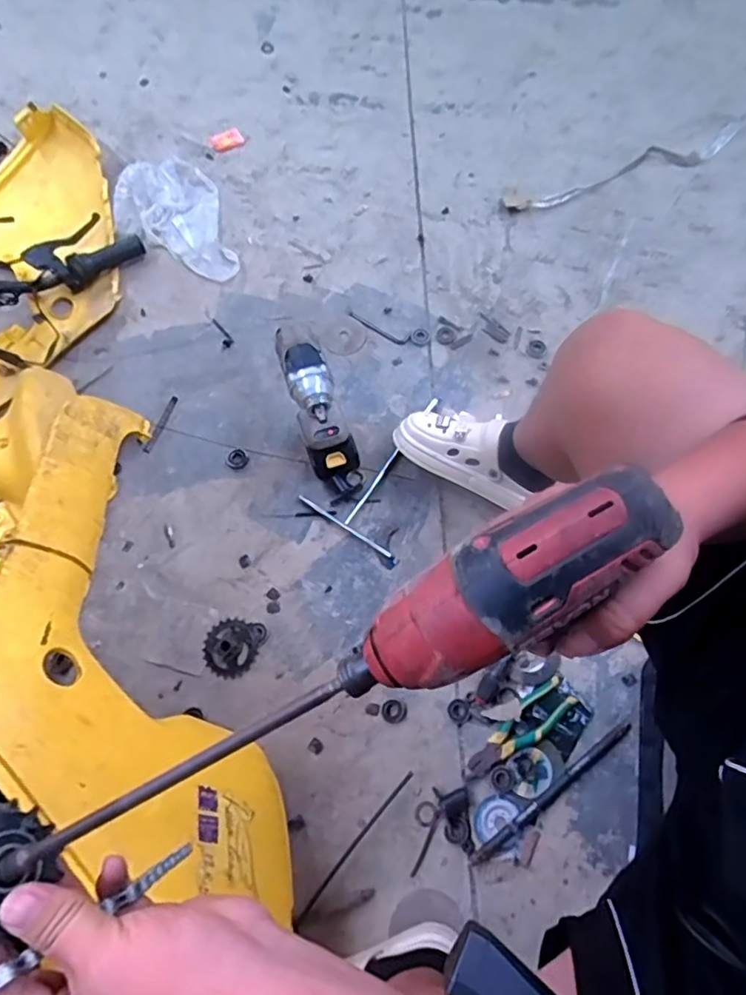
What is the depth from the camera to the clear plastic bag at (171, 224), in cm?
119.9
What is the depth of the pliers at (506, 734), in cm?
86.0
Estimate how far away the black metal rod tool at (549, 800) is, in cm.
84.4
